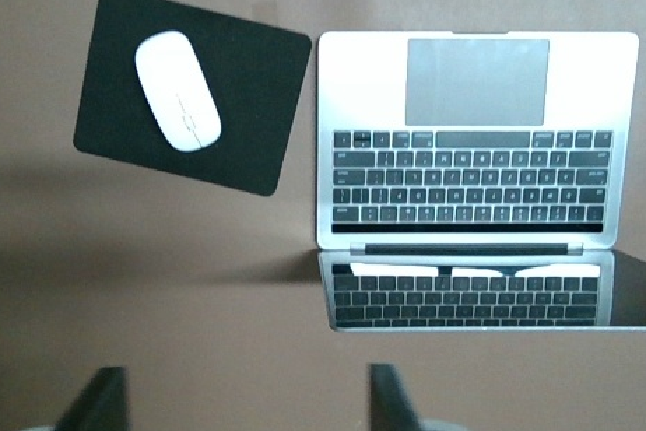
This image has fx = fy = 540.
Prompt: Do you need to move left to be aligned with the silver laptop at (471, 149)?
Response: nope

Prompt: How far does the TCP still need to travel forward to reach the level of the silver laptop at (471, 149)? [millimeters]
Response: 370

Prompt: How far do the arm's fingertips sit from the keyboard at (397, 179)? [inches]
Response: 15.5

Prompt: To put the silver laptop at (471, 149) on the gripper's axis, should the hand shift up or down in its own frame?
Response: up

